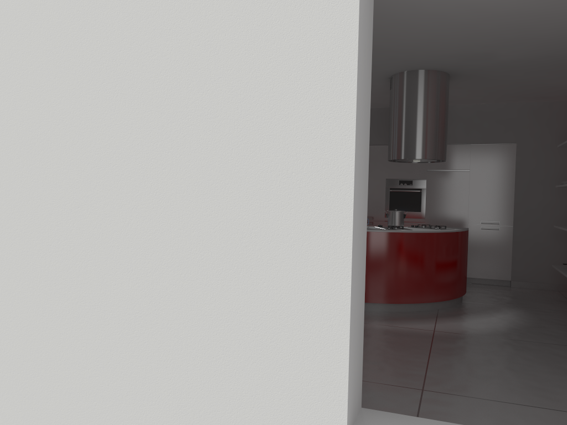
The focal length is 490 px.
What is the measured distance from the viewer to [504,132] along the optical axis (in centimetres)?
695

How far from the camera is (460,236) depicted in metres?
5.62

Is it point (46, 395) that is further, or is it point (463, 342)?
point (463, 342)

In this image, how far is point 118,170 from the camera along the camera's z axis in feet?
7.24

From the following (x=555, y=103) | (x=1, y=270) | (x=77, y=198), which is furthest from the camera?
(x=555, y=103)

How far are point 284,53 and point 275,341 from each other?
3.74ft

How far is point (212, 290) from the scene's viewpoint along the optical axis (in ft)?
6.76

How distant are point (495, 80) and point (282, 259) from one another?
473cm

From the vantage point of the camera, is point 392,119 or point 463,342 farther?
point 392,119

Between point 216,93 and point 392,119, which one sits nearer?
point 216,93

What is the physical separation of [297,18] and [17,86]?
1.45 metres

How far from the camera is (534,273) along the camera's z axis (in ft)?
22.5

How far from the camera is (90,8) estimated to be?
88.0 inches

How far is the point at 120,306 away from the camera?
222cm

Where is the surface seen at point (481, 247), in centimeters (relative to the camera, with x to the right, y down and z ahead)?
(286, 51, 709)

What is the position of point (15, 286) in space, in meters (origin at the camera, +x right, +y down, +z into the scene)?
(-1.33, 0.37, 2.43)

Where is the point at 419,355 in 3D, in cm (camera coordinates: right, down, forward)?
(106, 112, 384)

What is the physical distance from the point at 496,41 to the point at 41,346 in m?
4.13

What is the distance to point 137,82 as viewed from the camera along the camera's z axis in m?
2.16

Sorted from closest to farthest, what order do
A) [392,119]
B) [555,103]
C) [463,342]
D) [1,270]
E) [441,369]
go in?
1. [1,270]
2. [441,369]
3. [463,342]
4. [392,119]
5. [555,103]

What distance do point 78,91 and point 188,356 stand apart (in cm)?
131

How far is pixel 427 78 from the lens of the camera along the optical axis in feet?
17.2

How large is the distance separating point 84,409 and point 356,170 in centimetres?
168
